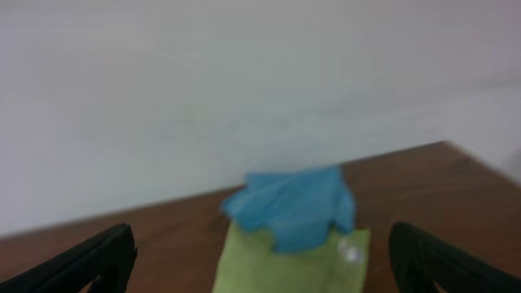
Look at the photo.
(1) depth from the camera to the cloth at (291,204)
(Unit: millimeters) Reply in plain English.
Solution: Relative to the camera, the cloth at (291,204) sits at a depth of 414 millimeters.
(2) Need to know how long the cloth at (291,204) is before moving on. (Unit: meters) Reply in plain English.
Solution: The actual length of the cloth at (291,204) is close to 0.204 meters.
